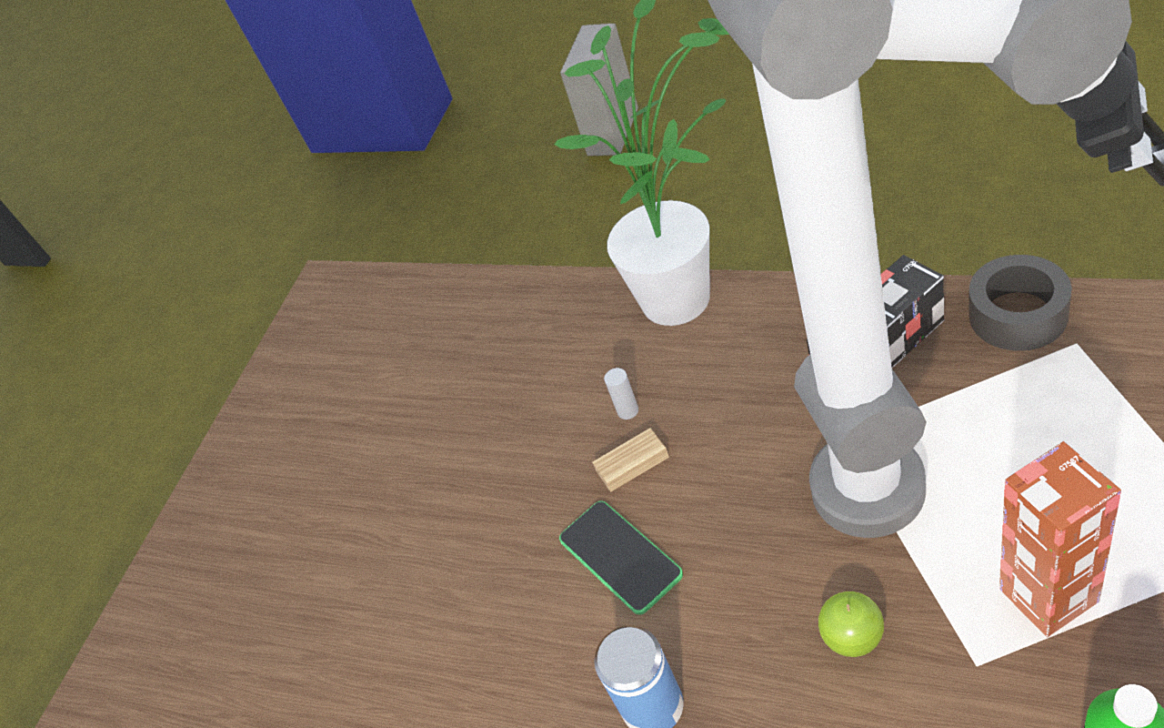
| distance camera to the can at <638, 678> | 3 feet |
| distance from point <1065, 399> to the can at <638, 678> | 2 feet |
| camera-nearest of point <976, 145> and the block at <630, 460> | the block at <630, 460> |
| line length point <921, 520> to the block at <630, 460> | 1 foot |
| distance point <859, 520> to the cylinder at <621, 393> | 1 foot |
